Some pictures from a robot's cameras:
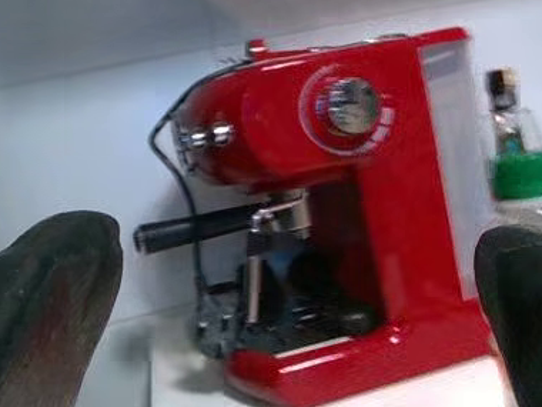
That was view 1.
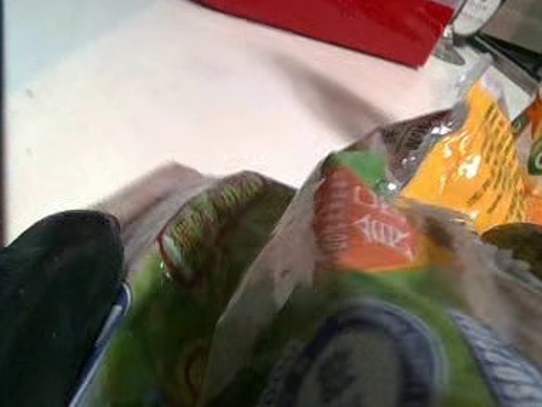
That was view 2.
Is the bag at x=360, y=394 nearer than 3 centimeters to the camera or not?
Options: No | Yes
No
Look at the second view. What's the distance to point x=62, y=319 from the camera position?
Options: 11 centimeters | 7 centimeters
7 centimeters
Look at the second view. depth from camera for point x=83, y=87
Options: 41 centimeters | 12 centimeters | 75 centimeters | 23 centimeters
23 centimeters
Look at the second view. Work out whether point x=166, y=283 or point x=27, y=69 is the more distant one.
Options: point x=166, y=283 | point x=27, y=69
point x=27, y=69
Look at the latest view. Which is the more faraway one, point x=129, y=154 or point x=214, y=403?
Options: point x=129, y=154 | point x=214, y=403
point x=129, y=154
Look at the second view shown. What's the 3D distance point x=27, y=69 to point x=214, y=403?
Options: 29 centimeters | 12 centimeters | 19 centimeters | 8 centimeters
19 centimeters
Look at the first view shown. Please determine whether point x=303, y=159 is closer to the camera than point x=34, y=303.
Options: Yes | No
No
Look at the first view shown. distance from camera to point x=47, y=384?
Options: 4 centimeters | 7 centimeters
7 centimeters
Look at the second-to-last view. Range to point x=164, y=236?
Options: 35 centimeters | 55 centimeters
55 centimeters
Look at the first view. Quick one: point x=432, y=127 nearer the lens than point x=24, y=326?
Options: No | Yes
No
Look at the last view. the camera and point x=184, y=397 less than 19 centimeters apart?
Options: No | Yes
Yes
